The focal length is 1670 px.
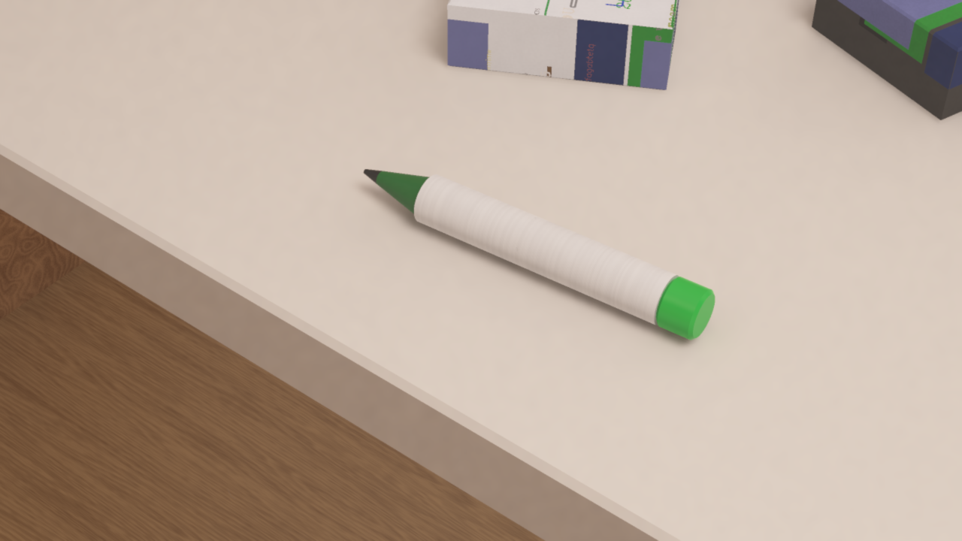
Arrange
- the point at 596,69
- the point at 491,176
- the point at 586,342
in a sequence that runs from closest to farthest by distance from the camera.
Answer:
1. the point at 586,342
2. the point at 491,176
3. the point at 596,69

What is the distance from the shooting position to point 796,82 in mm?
555

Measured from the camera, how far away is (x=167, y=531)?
1266 mm

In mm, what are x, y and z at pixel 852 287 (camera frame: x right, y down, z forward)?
(107, 5, 481)

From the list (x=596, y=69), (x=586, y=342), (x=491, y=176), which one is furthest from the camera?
(x=596, y=69)

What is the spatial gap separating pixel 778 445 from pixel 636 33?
6.36 inches

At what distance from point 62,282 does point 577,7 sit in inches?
39.99

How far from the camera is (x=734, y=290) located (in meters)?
0.479

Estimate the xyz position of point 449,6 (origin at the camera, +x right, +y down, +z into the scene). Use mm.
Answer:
(-10, -86, 543)

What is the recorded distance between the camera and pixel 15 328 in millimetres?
1426

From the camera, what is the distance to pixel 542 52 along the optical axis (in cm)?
54.9

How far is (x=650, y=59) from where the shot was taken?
54.3 centimetres

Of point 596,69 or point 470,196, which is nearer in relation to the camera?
point 470,196

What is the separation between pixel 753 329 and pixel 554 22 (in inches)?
5.19

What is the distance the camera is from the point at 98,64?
55.8 centimetres

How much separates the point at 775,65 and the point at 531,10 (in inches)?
3.42

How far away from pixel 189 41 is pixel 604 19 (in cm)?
14.2

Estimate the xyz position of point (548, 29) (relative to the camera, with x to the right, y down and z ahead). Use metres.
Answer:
(0.022, -0.078, 0.542)

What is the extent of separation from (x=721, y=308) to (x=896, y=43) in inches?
5.08

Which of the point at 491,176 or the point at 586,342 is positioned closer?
the point at 586,342

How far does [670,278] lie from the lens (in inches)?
18.12

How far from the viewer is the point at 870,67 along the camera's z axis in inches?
22.03

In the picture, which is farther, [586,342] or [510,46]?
[510,46]
